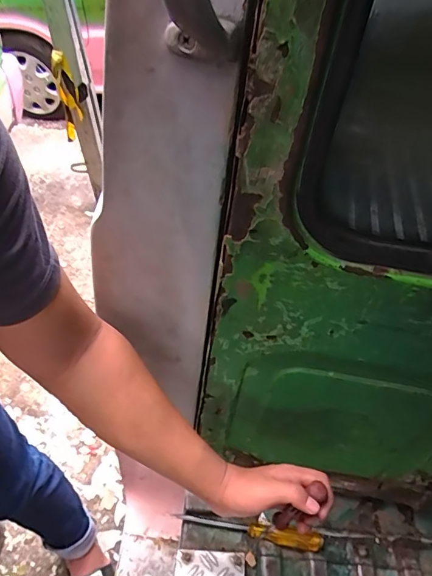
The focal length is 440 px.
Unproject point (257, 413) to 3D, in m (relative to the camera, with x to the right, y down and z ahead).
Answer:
(0.054, 0.166, 0.581)

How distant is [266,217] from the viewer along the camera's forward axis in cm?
35.7

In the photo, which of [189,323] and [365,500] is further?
[365,500]

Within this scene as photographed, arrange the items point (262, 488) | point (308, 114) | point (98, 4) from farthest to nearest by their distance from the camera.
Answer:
point (98, 4) > point (262, 488) > point (308, 114)

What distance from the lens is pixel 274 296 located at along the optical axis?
419 mm

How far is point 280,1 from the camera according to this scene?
0.26m

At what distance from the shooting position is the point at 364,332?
0.43 m

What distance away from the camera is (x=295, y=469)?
1.573ft

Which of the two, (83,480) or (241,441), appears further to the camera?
(83,480)

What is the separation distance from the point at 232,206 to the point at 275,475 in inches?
11.41

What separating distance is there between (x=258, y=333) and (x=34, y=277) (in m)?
0.23

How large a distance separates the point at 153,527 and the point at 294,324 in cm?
61.5

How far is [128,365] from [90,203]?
1.65 meters

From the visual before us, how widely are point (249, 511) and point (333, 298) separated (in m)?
0.24

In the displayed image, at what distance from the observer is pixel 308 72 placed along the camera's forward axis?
27.9 centimetres

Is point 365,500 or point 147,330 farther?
point 365,500

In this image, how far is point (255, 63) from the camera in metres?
0.28

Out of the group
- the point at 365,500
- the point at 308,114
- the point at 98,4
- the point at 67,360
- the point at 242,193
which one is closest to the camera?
the point at 308,114

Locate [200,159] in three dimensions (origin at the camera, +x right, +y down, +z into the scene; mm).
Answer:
(-13, -109, 373)

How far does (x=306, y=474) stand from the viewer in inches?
18.70

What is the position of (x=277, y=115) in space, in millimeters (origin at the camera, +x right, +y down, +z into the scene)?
(42, -117, 299)

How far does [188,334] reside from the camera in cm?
52.8

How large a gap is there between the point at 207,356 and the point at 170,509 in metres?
0.50
